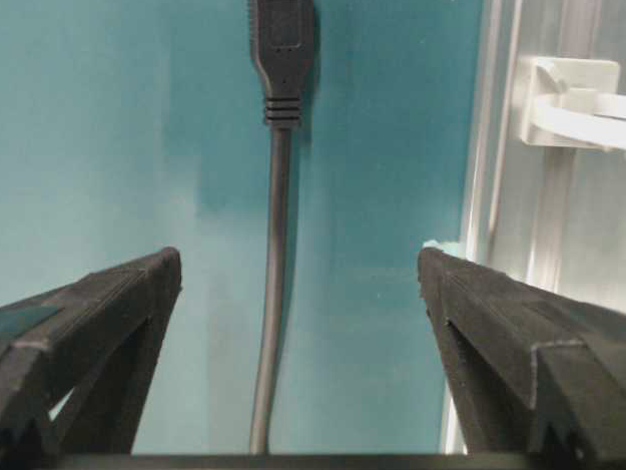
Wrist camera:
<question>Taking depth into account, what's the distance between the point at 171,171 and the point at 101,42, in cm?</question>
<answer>3.9 cm.</answer>
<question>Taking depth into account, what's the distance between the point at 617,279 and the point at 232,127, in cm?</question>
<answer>11.2 cm.</answer>
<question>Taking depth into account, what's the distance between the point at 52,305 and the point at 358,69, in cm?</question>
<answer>10.7 cm.</answer>
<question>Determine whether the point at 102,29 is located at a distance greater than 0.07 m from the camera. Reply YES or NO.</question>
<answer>YES.</answer>
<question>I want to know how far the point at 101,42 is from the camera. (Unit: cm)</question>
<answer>17.4 cm.</answer>
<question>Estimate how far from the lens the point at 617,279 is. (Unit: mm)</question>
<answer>173 mm.</answer>
